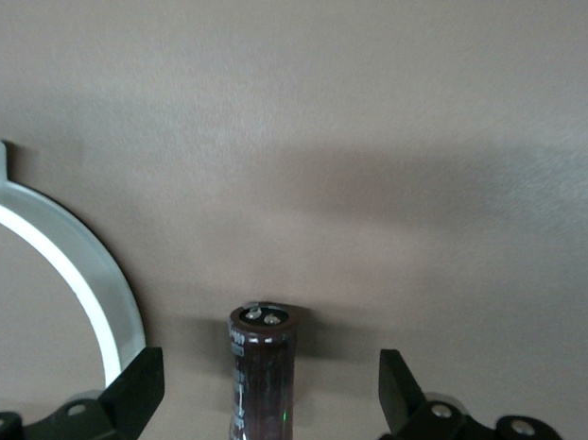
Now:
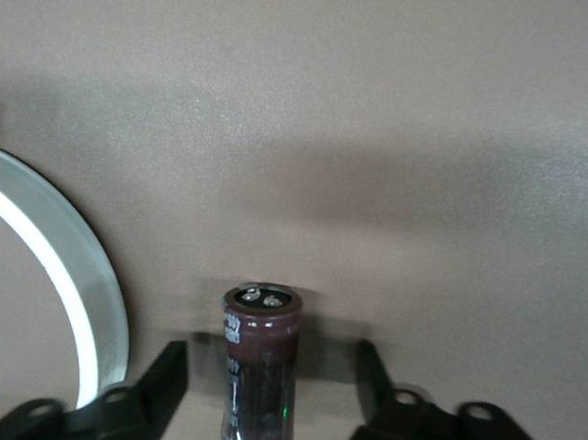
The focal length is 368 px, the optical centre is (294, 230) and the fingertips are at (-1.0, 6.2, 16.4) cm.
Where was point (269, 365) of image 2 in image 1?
[270, 374]
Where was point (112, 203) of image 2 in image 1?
[123, 222]
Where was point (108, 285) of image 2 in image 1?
[123, 298]
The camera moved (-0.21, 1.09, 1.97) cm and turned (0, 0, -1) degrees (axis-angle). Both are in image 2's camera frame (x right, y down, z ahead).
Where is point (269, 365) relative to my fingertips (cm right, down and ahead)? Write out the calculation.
Same point in image 1: (270, 374)
Lens distortion: small
Without the rotation = (270, 374) rotated by (0, 0, 1) degrees = (267, 374)
Parallax in y = 374 - 365 = 9 px, too small to triangulate
Depth ≈ 12.7 cm
Right of the camera = (x - centre x) × depth / focal length = (269 - 294) × 12.7 / 368 = -0.9 cm
Down from the camera = (y - centre y) × depth / focal length = (365 - 230) × 12.7 / 368 = 4.7 cm
From the fingertips = (right, down, depth) - fingertips = (-0.9, 4.7, 12.7) - (-1.0, 6.2, 16.4) = (0.1, -1.5, -3.7) cm
Between the fingers? no
